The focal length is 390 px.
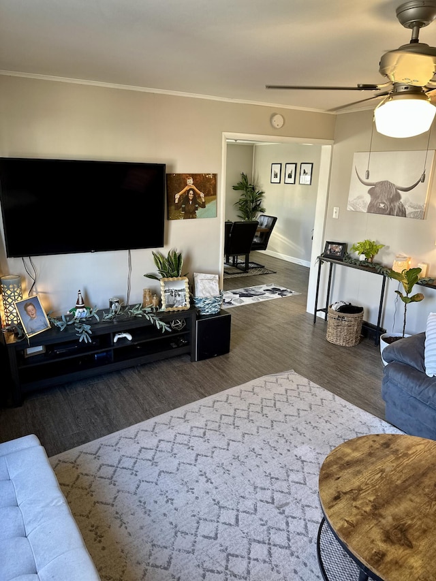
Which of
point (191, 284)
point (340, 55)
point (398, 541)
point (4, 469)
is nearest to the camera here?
point (398, 541)

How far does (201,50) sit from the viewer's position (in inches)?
91.7

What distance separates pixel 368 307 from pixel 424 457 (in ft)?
9.31

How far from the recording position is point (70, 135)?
3.19 metres

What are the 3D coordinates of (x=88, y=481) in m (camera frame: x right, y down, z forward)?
(-0.75, 1.12, 2.30)

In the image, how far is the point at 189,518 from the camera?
6.77 ft

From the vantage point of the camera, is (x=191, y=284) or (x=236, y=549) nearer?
(x=236, y=549)

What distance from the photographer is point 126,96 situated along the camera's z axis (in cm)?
335

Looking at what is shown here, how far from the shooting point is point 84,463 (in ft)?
8.01

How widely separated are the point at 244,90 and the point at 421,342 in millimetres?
2512

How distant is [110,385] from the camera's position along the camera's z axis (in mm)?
3377

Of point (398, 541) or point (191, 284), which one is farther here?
point (191, 284)

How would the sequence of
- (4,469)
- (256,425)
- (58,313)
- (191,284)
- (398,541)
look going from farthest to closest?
(191,284) > (58,313) > (256,425) > (4,469) > (398,541)

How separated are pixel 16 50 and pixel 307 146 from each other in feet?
19.3

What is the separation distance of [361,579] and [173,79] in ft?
10.8

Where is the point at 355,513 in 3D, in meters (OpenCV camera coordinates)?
(0.54, 0.88, 1.55)

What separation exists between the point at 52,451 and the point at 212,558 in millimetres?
1277

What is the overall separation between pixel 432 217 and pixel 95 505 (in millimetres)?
3656

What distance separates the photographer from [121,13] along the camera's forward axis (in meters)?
1.81

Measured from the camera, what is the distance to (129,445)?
2609 millimetres

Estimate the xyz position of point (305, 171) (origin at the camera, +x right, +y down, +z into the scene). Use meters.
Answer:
(1.69, -2.30, 7.62)

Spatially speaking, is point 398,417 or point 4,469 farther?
point 398,417

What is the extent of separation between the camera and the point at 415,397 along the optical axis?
2572mm
